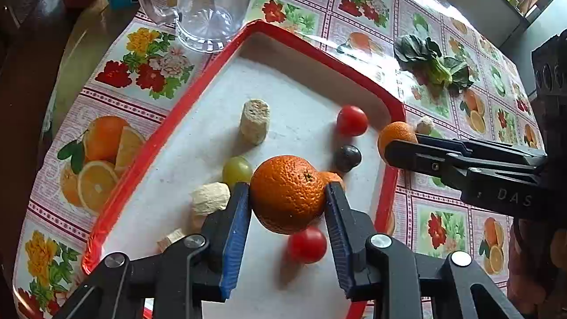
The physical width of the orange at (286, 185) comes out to 3.1 cm.
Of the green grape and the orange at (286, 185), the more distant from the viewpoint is the green grape.
